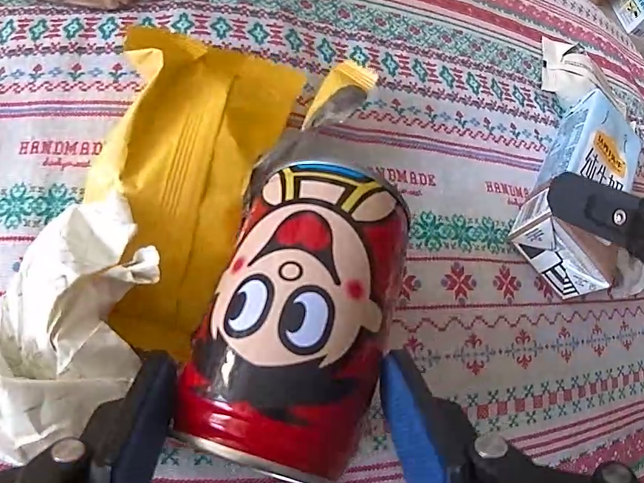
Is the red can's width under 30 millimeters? no
